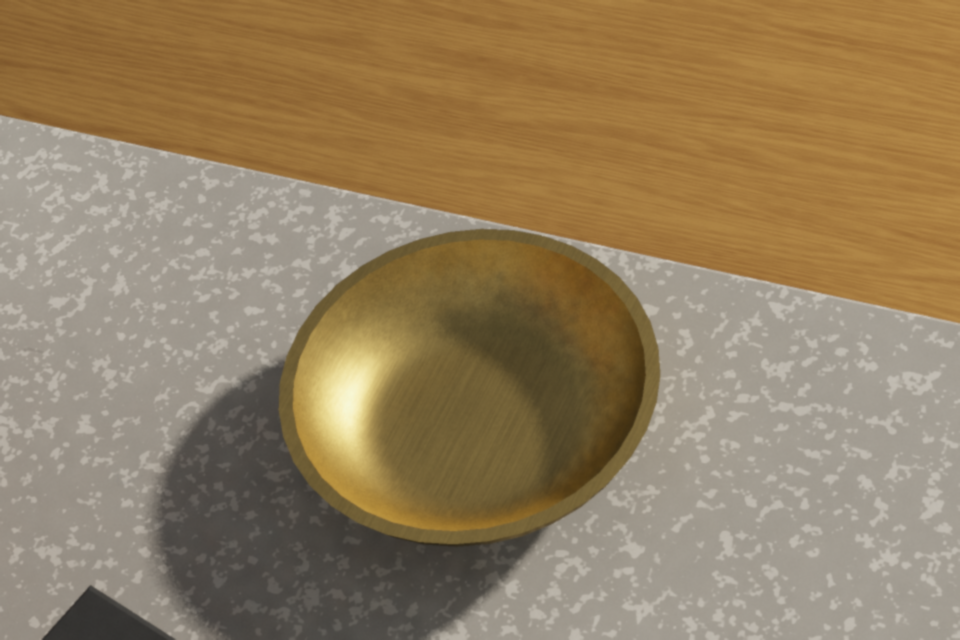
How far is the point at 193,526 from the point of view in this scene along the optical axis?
0.50 metres

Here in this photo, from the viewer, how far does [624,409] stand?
19.36 inches

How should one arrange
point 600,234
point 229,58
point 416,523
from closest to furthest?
1. point 416,523
2. point 600,234
3. point 229,58

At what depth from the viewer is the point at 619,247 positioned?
1570mm

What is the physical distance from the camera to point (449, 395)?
509 millimetres

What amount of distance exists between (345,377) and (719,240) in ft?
3.51

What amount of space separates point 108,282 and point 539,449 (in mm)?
114

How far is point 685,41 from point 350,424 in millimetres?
1199

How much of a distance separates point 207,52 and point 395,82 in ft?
0.48

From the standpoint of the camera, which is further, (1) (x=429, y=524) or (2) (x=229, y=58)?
(2) (x=229, y=58)

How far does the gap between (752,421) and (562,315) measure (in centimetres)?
4.7

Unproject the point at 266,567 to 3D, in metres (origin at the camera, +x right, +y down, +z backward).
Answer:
(-0.044, 0.051, -0.494)

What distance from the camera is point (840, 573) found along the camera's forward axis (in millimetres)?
475

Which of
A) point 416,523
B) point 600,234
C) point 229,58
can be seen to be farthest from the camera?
point 229,58

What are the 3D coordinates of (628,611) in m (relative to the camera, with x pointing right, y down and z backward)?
(0.029, 0.058, -0.476)

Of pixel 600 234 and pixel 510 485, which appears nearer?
pixel 510 485

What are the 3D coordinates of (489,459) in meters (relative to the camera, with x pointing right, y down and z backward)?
(0.002, 0.029, -0.497)

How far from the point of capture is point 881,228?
5.085 ft

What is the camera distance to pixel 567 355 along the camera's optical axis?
510mm

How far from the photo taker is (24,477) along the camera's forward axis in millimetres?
516

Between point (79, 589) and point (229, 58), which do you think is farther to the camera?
point (229, 58)

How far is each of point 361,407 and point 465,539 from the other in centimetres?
5.1

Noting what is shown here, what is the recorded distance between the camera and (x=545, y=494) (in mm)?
489
